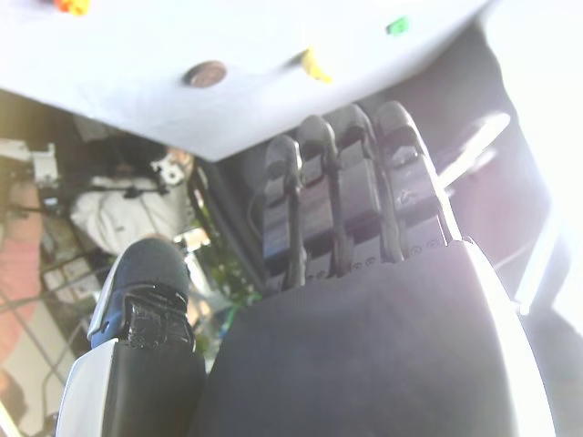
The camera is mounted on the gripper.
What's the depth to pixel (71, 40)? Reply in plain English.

That's 8.0 inches.

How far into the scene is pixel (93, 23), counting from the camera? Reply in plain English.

Depth: 7.8 inches.

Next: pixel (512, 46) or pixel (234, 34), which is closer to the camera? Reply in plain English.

It's pixel (234, 34).

